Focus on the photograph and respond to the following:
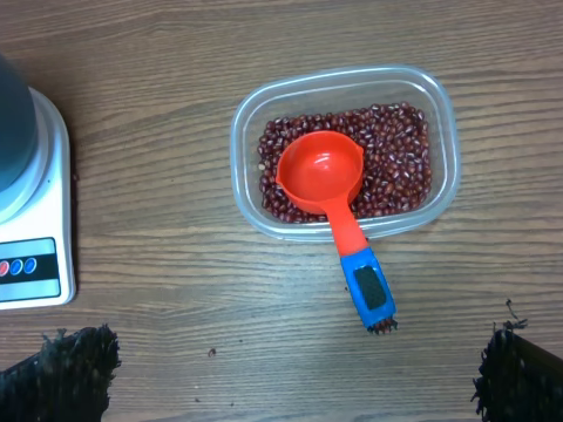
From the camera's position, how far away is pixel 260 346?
33.2cm

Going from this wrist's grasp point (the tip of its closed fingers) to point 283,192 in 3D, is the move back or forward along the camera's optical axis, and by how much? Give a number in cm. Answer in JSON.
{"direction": "forward", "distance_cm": 20.7}

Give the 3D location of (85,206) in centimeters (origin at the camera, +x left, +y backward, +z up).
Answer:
(19.0, -38.0, 0.4)

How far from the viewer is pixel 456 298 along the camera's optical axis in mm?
304

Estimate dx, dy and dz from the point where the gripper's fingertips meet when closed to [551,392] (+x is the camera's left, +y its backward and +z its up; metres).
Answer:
(-0.046, 0.026, 0.000)

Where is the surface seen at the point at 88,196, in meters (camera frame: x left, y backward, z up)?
(0.187, -0.381, 0.014)

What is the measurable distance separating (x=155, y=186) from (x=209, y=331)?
0.470 ft

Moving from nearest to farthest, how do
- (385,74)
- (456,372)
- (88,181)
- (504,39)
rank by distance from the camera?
(385,74) < (456,372) < (504,39) < (88,181)

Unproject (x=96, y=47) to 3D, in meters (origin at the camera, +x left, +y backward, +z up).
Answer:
(0.189, -0.400, 0.168)

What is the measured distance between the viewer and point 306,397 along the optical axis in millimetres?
320

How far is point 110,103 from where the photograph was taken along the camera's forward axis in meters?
0.389

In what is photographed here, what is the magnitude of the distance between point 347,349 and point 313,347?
29 mm

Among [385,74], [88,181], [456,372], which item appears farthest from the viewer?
[88,181]

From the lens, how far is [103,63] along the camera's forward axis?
39.6 centimetres

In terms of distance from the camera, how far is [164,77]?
0.380m

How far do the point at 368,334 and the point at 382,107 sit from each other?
187 millimetres

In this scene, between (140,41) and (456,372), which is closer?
(456,372)

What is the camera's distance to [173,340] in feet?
1.142

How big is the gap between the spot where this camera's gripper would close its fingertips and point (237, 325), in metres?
0.256

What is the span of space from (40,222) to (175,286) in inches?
5.46

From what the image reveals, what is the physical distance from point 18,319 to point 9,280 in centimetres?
4.2

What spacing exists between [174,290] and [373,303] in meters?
0.200

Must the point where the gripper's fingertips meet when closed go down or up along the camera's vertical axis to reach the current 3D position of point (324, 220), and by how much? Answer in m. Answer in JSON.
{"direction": "up", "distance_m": 0.027}

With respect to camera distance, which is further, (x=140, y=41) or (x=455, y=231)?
(x=140, y=41)

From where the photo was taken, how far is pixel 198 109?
36.9 centimetres

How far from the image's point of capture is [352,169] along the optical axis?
28.6 centimetres
